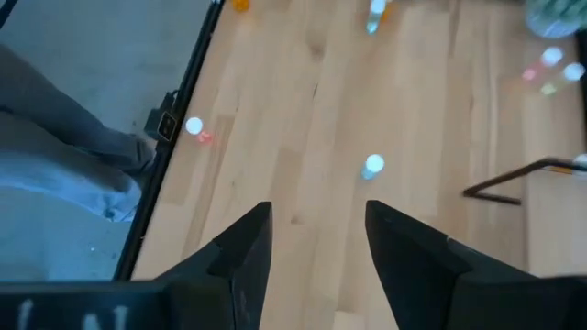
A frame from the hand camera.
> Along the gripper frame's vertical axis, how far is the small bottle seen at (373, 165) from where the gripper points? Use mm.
Down 106 mm.
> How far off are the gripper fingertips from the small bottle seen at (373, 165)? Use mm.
367 mm.
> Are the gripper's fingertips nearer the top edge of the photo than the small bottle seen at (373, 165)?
No.
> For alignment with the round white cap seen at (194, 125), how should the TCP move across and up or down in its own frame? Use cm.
Left 17.4 cm, down 5.5 cm.
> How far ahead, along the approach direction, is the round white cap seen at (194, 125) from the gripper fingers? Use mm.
387 mm.
